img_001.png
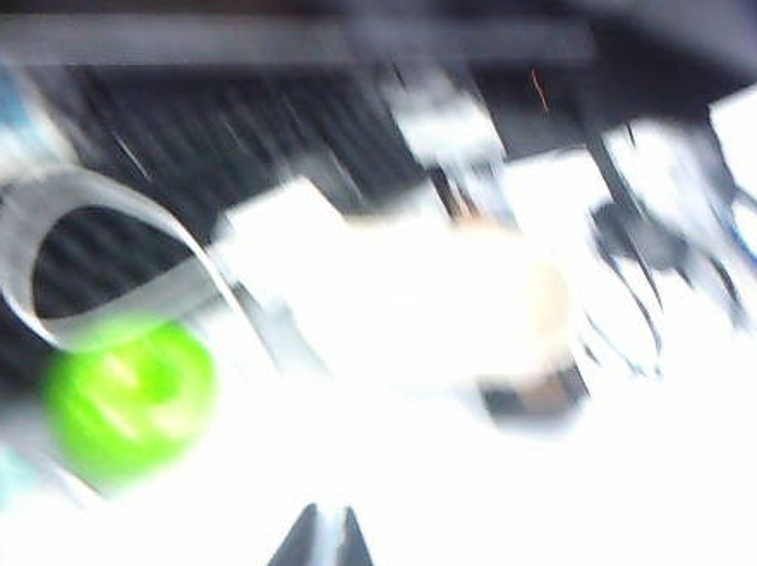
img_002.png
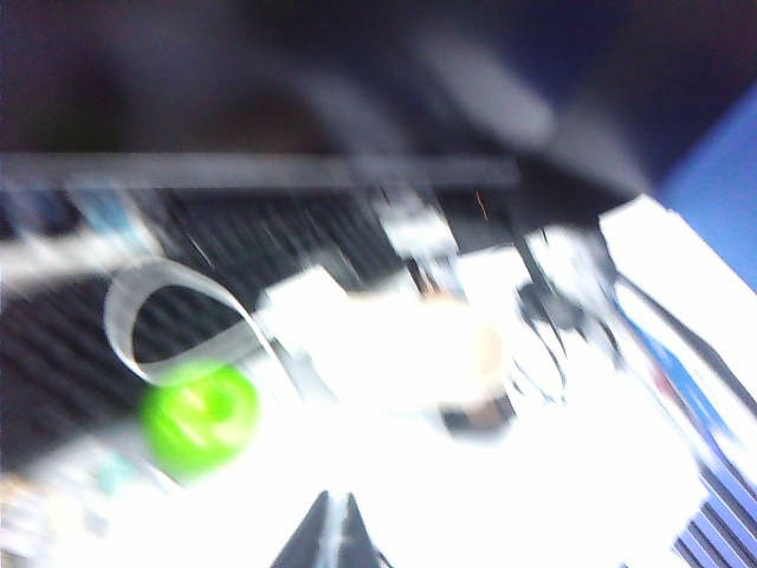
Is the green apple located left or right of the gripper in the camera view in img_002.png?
Left.

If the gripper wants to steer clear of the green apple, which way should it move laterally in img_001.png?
Right.

